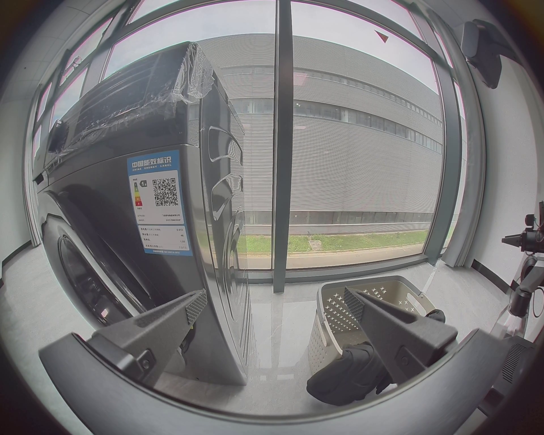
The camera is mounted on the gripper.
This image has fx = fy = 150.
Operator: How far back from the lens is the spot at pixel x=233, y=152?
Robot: Maybe 29.8 cm.
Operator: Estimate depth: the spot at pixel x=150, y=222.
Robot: Close to 12.8 cm.
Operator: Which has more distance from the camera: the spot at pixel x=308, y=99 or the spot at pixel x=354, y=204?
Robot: The spot at pixel x=354, y=204, I'd say.
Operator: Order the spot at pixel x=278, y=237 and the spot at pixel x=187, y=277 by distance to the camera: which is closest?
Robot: It's the spot at pixel x=187, y=277.
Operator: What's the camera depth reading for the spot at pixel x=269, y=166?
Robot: Roughly 72.2 cm from the viewpoint.
